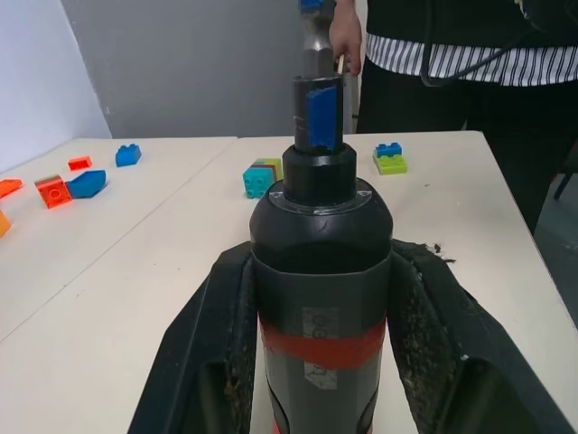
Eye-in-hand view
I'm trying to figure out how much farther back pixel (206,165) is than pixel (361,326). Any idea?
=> Around 45.5 cm
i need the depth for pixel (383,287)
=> Around 8.1 cm
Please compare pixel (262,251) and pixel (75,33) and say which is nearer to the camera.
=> Pixel (262,251)
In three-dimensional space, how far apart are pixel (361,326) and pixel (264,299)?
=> Around 2.3 cm
